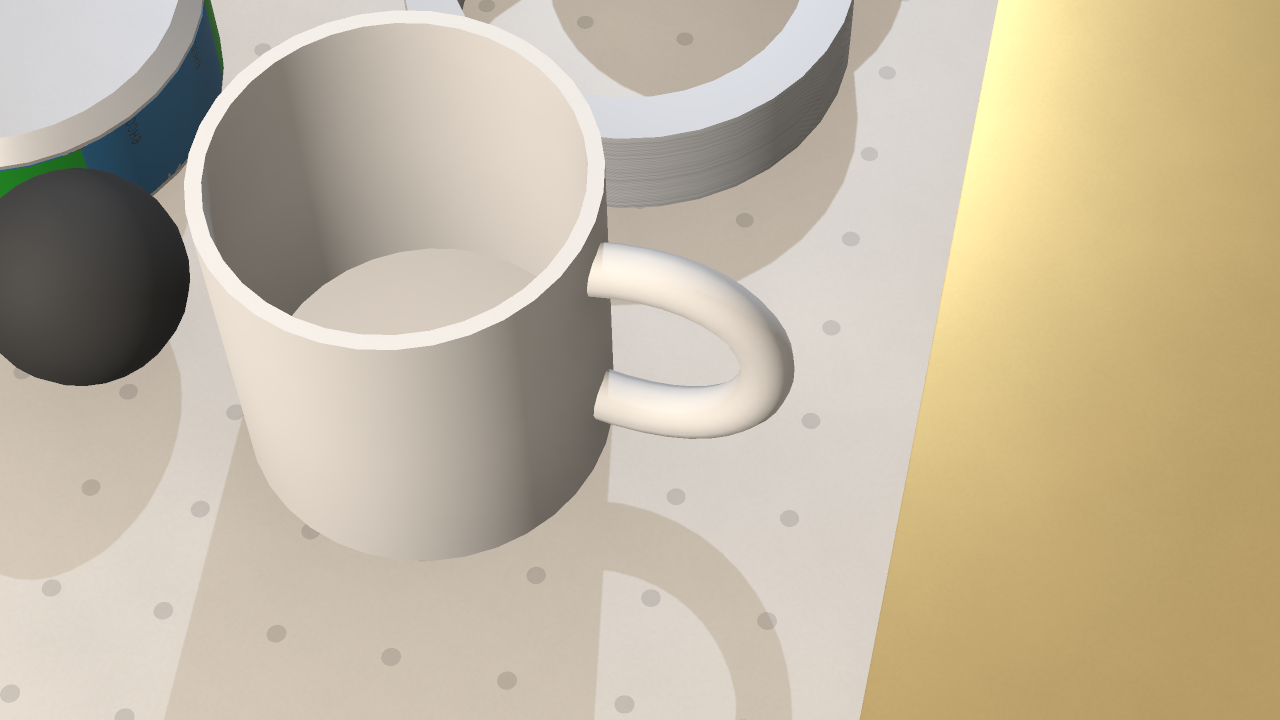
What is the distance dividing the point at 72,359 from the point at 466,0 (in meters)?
0.132

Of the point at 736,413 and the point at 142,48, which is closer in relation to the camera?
the point at 736,413

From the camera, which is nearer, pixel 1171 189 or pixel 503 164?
pixel 503 164

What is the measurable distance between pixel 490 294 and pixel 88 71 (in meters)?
0.092

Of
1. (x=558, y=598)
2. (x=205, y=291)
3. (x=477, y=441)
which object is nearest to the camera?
(x=477, y=441)

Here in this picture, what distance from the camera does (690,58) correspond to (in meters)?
0.539

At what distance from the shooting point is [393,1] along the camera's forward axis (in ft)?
1.800

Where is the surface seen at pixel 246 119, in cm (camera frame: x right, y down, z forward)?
(-7.1, -4.4, 44.5)

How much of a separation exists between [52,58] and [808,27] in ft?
0.507

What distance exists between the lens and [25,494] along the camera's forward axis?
483 mm

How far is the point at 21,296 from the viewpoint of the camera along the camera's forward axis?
0.464 meters

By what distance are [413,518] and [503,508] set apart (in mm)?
17

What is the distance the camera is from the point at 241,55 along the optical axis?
21.29 inches

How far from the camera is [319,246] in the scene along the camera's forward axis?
0.493 m

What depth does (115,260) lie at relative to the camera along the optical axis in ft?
1.528

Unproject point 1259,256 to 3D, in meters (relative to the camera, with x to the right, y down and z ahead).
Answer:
(0.128, -0.021, 0.510)

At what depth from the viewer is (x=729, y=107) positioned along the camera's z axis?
19.73 inches

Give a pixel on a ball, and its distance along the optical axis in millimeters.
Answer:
(87, 277), 464 millimeters
